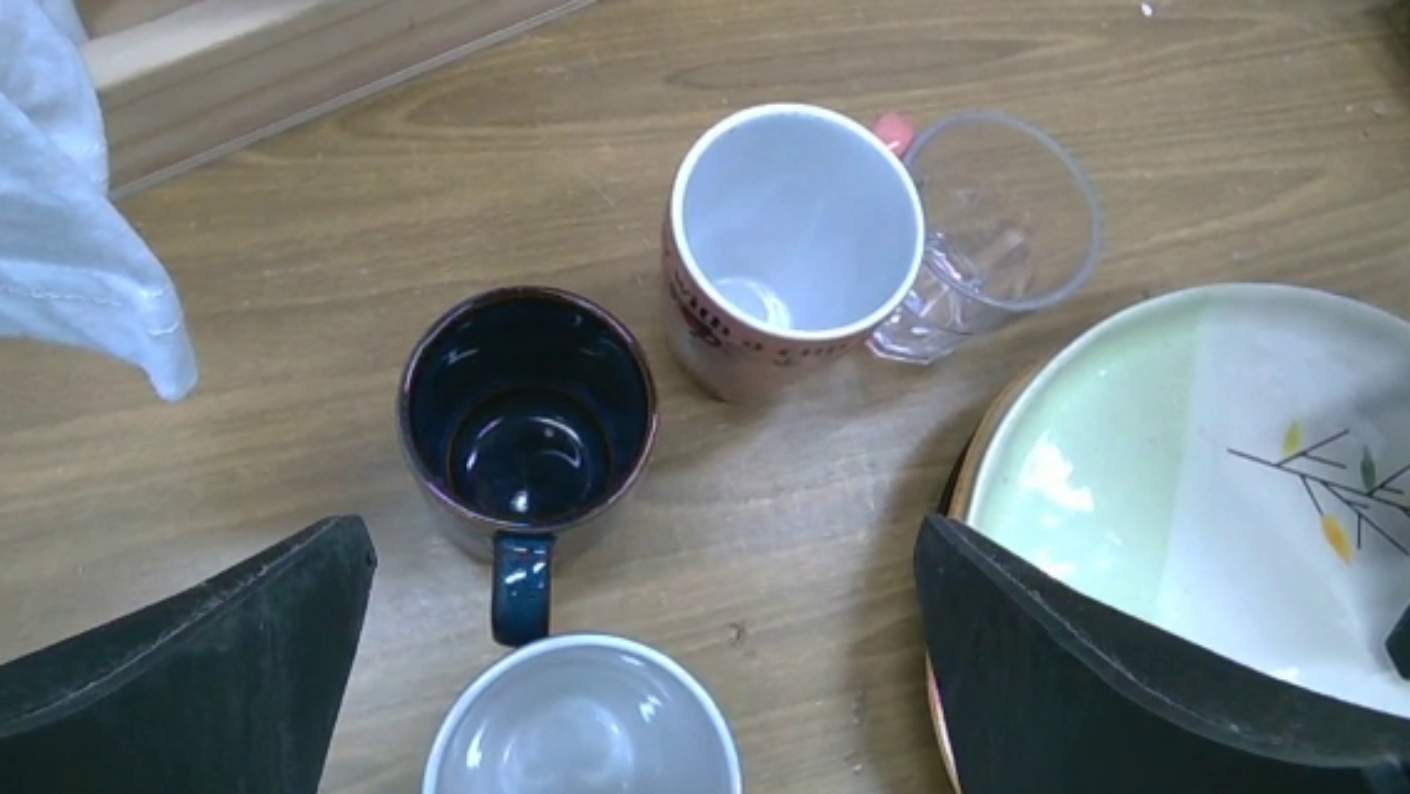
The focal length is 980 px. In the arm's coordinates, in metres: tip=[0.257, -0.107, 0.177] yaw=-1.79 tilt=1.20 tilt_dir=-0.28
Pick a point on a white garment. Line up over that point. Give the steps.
White garment: pixel (6, 239)
Where the gripper would land: (586, 643)
Offset right in the picture ≈ -0.089 m
Offset up in the picture ≈ 0.037 m
Picture right, in the arm's axes = (cos(yaw), sin(yaw)) = (cos(-1.79), sin(-1.79)) = (-0.217, -0.976)
Picture up, in the arm's axes = (-sin(yaw), cos(yaw)) = (0.976, -0.217)
Move = offset right · picture right + offset up · picture up = -0.089 · (-0.217, -0.976) + 0.037 · (0.976, -0.217) = (0.055, 0.079) m
Goal = tip + move = (0.257, -0.107) + (0.055, 0.079) = (0.312, -0.028) m
Length of the move = √(0.055² + 0.079²) = 0.096 m
Lined up already (within 0.02 m)? 0.096 ≥ 0.02, so no
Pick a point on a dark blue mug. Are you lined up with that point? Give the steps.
Dark blue mug: pixel (529, 405)
Where the gripper would land: (586, 643)
Offset right in the picture ≈ -0.020 m
Offset up in the picture ≈ 0.069 m
Picture right, in the arm's axes = (cos(yaw), sin(yaw)) = (cos(-1.79), sin(-1.79)) = (-0.217, -0.976)
Picture up, in the arm's axes = (-sin(yaw), cos(yaw)) = (0.976, -0.217)
Move = offset right · picture right + offset up · picture up = -0.020 · (-0.217, -0.976) + 0.069 · (0.976, -0.217) = (0.072, 0.005) m
Goal = tip + move = (0.257, -0.107) + (0.072, 0.005) = (0.329, -0.102) m
Length of the move = √(0.072² + 0.005²) = 0.072 m
Lined up (within 0.02 m)? 0.072 ≥ 0.02, so no
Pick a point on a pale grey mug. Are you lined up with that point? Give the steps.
Pale grey mug: pixel (584, 765)
Where the gripper would land: (586, 643)
Offset right in the picture ≈ 0.000 m
Offset up in the picture ≈ -0.036 m
Picture right, in the arm's axes = (cos(yaw), sin(yaw)) = (cos(-1.79), sin(-1.79)) = (-0.217, -0.976)
Picture up, in the arm's axes = (-sin(yaw), cos(yaw)) = (0.976, -0.217)
Move = offset right · picture right + offset up · picture up = 0.000 · (-0.217, -0.976) + (-0.036) · (0.976, -0.217) = (-0.035, 0.008) m
Goal = tip + move = (0.257, -0.107) + (-0.035, 0.008) = (0.222, -0.099) m
Length of the move = √((-0.035)² + 0.008²) = 0.036 m
Lined up (within 0.02 m)? 0.036 ≥ 0.02, so no
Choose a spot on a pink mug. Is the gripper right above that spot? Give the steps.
Pink mug: pixel (793, 227)
Where the gripper would land: (586, 643)
Offset right in the picture ≈ 0.060 m
Offset up in the picture ≈ 0.123 m
Picture right, in the arm's axes = (cos(yaw), sin(yaw)) = (cos(-1.79), sin(-1.79)) = (-0.217, -0.976)
Picture up, in the arm's axes = (-sin(yaw), cos(yaw)) = (0.976, -0.217)
Move = offset right · picture right + offset up · picture up = 0.060 · (-0.217, -0.976) + 0.123 · (0.976, -0.217) = (0.107, -0.085) m
Goal = tip + move = (0.257, -0.107) + (0.107, -0.085) = (0.364, -0.192) m
Length of the move = √(0.107² + (-0.085)²) = 0.137 m
Lined up (within 0.02 m)? 0.137 ≥ 0.02, so no
